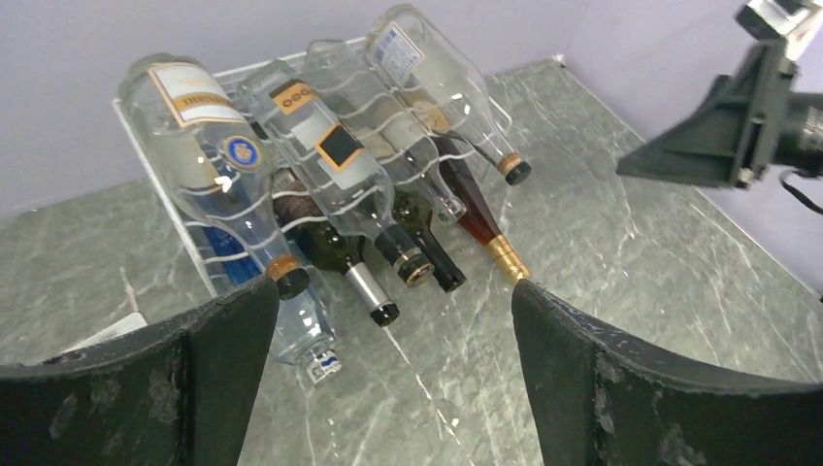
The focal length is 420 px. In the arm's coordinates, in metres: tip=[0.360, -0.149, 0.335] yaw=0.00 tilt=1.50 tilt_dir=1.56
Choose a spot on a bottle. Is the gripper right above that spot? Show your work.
Bottle: pixel (195, 136)
Going straight down, the gripper lands at: (347, 439)
Error right in the image ≈ -0.151 m
Error up in the image ≈ 0.188 m
Image right, in the arm's axes = (cos(yaw), sin(yaw)) = (cos(0.00), sin(0.00)) = (1.000, 0.000)
Image up, in the arm's axes = (-sin(yaw), cos(yaw)) = (0.000, 1.000)
Move = error right × image right + error up × image up = -0.151 × (1.000, 0.000) + 0.188 × (0.000, 1.000) = (-0.151, 0.188) m
Target = tip + move = (0.360, -0.149) + (-0.151, 0.188) = (0.209, 0.039) m
Length of the move = √((-0.151)² + 0.188²) = 0.241 m
Lined up (within 0.02 m)? 0.241 ≥ 0.02, so no
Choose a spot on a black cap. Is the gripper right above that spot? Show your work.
Black cap: pixel (384, 315)
Going straight down, the gripper lands at: (347, 439)
Error right in the image ≈ 0.025 m
Error up in the image ≈ 0.110 m
Image right, in the arm's axes = (cos(yaw), sin(yaw)) = (cos(0.00), sin(0.00)) = (1.000, 0.000)
Image up, in the arm's axes = (-sin(yaw), cos(yaw)) = (0.000, 1.000)
Move = error right × image right + error up × image up = 0.025 × (1.000, 0.000) + 0.110 × (0.000, 1.000) = (0.025, 0.110) m
Target = tip + move = (0.360, -0.149) + (0.025, 0.110) = (0.385, -0.039) m
Length of the move = √(0.025² + 0.110²) = 0.113 m
Lined up (within 0.02 m)? 0.113 ≥ 0.02, so no
